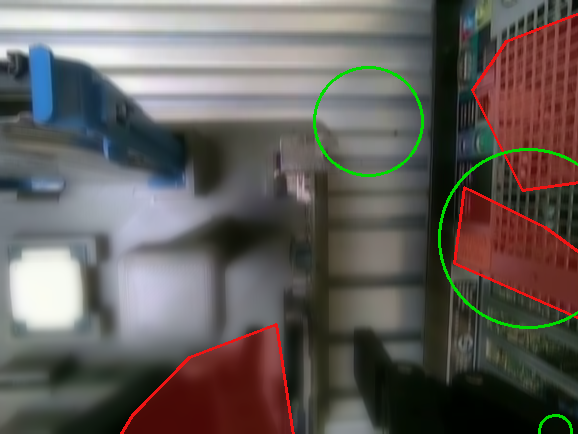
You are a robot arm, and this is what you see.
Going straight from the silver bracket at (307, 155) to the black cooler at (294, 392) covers 11.5 centimeters.
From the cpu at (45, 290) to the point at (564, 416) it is 24.8 centimeters.
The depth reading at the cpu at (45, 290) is 22.2 centimeters.
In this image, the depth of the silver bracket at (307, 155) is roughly 12.4 centimeters.
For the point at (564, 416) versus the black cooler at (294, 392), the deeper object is the black cooler at (294, 392).
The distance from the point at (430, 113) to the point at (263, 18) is 12.4 centimeters.
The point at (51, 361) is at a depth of 23.1 centimeters.
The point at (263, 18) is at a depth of 24.2 centimeters.
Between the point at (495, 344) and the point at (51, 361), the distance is 27.1 centimeters.
